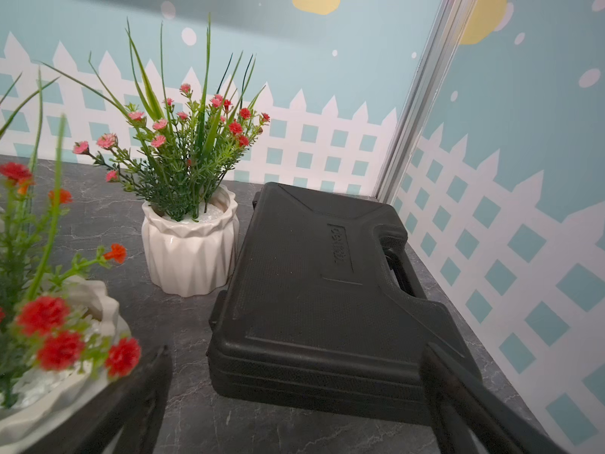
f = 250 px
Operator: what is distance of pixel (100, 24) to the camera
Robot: 356 millimeters
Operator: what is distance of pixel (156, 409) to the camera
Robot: 89 millimeters
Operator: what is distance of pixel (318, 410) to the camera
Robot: 194 millimeters
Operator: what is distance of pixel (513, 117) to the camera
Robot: 311 millimeters
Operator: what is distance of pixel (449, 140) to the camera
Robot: 412 millimeters
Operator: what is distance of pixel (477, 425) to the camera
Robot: 69 millimeters
